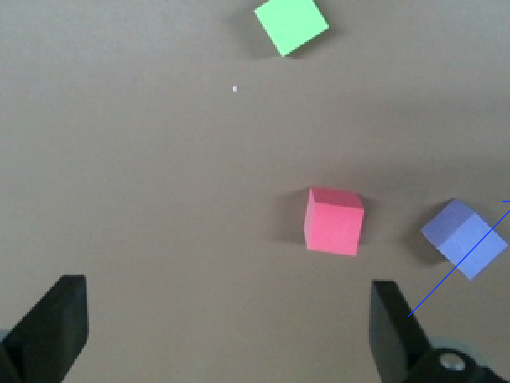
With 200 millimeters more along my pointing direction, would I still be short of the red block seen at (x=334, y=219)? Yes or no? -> Yes
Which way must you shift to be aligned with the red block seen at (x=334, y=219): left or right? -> Right
